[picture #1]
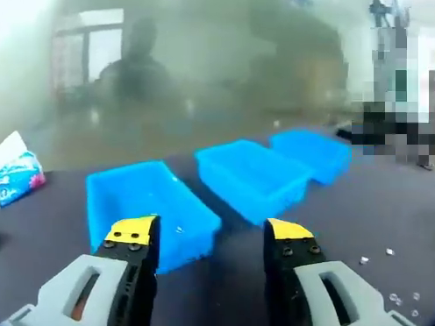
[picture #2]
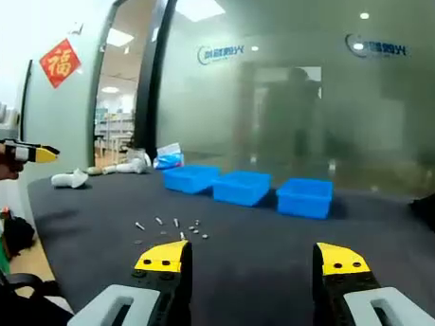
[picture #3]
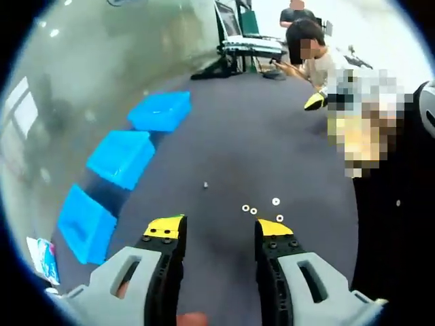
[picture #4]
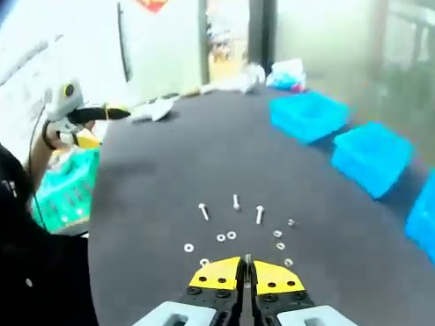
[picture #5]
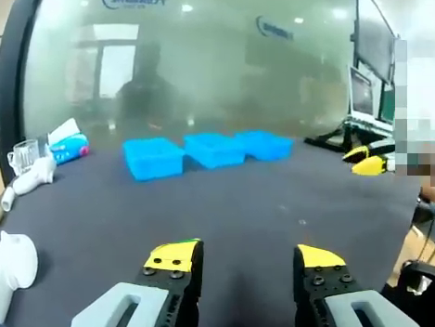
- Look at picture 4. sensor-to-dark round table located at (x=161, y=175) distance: 0.305 m
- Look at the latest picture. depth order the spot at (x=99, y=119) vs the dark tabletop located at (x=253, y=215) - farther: the spot at (x=99, y=119)
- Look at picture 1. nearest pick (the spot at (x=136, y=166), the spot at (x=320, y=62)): the spot at (x=136, y=166)
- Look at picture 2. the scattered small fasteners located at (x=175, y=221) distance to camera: 0.370 m
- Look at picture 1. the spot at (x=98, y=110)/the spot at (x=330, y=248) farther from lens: the spot at (x=98, y=110)
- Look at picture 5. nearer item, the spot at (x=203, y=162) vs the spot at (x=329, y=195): the spot at (x=329, y=195)
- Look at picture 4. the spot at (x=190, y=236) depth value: 0.210 m
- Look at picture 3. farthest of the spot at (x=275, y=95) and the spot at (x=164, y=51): the spot at (x=164, y=51)
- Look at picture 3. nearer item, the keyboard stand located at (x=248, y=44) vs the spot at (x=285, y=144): the spot at (x=285, y=144)
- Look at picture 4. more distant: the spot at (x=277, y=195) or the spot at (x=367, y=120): the spot at (x=367, y=120)
